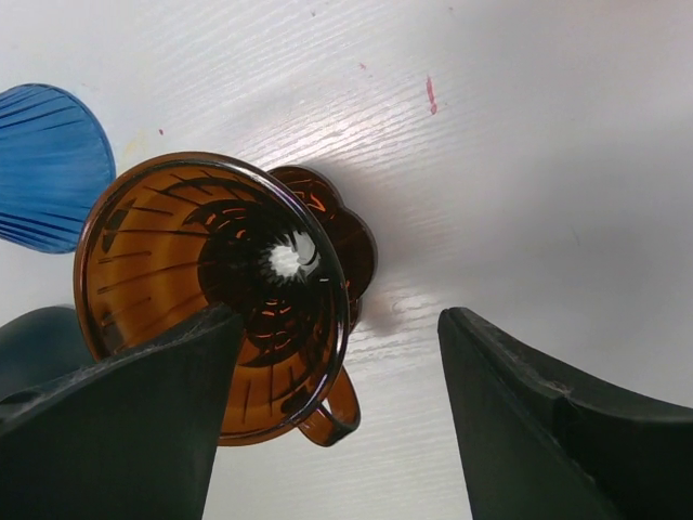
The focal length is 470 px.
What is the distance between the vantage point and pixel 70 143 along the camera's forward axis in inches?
9.62

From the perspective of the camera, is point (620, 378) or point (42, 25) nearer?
point (620, 378)

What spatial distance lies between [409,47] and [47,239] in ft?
0.717

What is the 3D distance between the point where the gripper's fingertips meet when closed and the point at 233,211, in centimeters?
8.1

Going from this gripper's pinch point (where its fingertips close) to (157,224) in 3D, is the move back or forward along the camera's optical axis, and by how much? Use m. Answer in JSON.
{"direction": "forward", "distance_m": 0.036}

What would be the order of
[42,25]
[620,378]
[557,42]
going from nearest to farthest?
1. [557,42]
2. [620,378]
3. [42,25]

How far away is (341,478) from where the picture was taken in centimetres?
26.1

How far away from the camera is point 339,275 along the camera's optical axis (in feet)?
0.485

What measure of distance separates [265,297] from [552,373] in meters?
0.170

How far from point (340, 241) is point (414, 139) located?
58 mm

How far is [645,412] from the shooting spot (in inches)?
2.65

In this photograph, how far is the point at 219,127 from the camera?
0.236 meters

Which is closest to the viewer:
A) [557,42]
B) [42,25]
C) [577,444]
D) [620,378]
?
[577,444]

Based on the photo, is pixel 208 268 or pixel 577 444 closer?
pixel 577 444

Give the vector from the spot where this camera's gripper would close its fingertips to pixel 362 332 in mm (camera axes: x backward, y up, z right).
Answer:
(-91, -19, 11)

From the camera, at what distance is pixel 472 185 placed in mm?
214

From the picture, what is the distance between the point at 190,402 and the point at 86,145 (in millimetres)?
202

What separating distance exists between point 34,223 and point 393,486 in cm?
23.7

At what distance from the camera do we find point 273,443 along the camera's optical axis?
266 millimetres

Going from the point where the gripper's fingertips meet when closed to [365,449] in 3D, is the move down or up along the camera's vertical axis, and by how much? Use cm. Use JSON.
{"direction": "down", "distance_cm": 8.5}

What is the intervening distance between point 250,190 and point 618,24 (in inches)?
6.43

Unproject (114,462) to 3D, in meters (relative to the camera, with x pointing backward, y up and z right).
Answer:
(-0.069, -0.030, -0.035)

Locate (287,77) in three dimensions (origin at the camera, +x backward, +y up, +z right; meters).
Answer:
(-0.223, 0.088, -0.028)

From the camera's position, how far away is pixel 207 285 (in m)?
0.223

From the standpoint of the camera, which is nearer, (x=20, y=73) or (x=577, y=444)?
(x=577, y=444)

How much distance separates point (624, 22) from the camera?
0.188 metres

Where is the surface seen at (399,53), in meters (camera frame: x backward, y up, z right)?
(-0.210, 0.093, 0.024)
